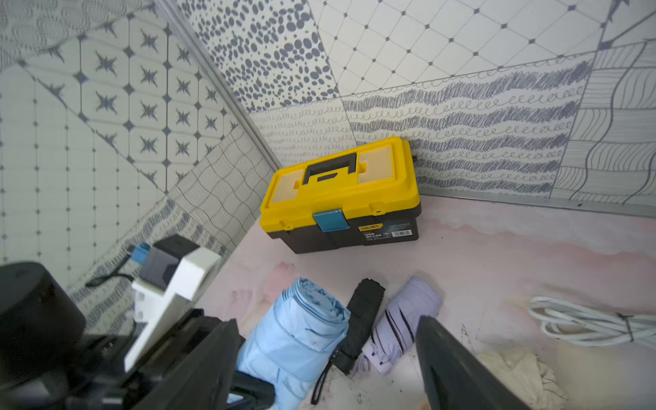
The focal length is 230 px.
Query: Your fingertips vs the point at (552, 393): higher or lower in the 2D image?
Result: Higher.
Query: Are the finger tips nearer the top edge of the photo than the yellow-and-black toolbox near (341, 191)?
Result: No.
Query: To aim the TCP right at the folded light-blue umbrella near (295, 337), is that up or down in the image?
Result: Down.
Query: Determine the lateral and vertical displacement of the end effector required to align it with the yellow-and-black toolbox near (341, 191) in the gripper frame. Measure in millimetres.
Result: Right 29 millimetres and down 103 millimetres.
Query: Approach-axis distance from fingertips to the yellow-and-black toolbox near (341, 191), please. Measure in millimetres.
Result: 361 millimetres.
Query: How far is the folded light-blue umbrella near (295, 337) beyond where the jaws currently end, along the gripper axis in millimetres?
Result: 50 millimetres.
